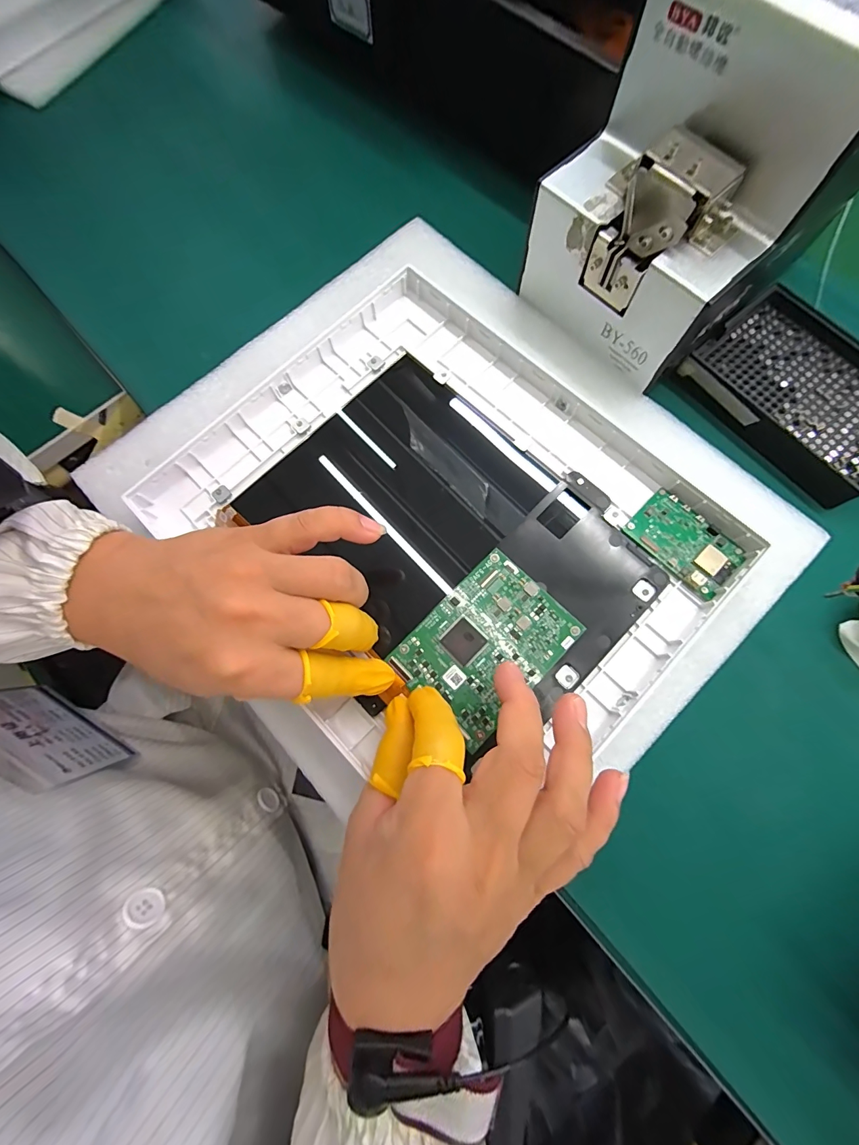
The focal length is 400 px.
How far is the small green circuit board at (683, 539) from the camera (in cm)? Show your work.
Opposite edges: (642, 507), (727, 580)
Actual span ≈ 6.8 cm
Span in the image = √((727 − 642)² + (580 − 507)²) = 112 px
Distance = focal length × actual span ÷ span in the image = 400 × 6.8 ÷ 112 = 24.3 cm
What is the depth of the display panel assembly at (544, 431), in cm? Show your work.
Opposite edges: (298, 307), (643, 755)
Actual span ≈ 36.5 cm
Span in the image = √((643 − 298)² + (755 − 307)²) = 565 px
Distance = focal length × actual span ÷ span in the image = 400 × 36.5 ÷ 565 = 25.8 cm
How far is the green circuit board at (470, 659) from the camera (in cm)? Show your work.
Opposite edges: (522, 570), (408, 688)
Actual span ≈ 9.3 cm
Span in the image = √((522 − 408)² + (688 − 570)²) = 164 px
Distance = focal length × actual span ÷ span in the image = 400 × 9.3 ÷ 164 = 22.7 cm
